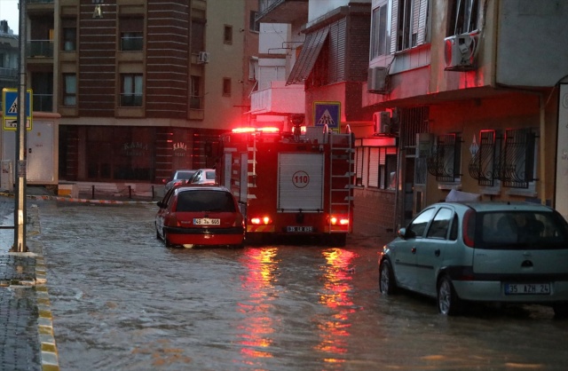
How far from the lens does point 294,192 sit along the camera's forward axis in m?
23.8

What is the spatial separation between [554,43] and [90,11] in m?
46.3

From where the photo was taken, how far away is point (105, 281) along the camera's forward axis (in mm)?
16000

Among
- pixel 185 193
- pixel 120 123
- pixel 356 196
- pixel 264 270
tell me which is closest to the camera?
pixel 264 270

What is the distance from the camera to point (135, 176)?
198 feet

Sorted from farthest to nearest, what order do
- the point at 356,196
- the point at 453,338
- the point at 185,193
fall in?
1. the point at 356,196
2. the point at 185,193
3. the point at 453,338

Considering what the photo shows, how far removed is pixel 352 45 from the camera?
3130cm

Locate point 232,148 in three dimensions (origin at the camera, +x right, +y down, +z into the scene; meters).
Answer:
(-1.30, -0.92, 25.33)

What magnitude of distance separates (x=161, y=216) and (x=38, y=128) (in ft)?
70.3

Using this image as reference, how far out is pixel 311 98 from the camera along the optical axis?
118 feet

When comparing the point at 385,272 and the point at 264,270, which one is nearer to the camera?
the point at 385,272

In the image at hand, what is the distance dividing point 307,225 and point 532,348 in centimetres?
1374

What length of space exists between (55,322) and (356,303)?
14.0ft

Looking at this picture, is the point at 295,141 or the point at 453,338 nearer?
the point at 453,338

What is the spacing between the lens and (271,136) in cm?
2369

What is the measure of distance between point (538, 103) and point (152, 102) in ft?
139

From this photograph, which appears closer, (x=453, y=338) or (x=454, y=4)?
(x=453, y=338)

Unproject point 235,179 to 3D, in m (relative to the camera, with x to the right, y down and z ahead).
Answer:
(-1.20, -0.14, 24.95)

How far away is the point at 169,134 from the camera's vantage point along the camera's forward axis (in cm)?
5966

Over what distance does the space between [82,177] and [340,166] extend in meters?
39.8

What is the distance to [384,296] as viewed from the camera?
14.6 meters

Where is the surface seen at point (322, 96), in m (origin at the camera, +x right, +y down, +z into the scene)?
(1.30, -3.01, 34.03)

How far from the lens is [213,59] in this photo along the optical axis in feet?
206
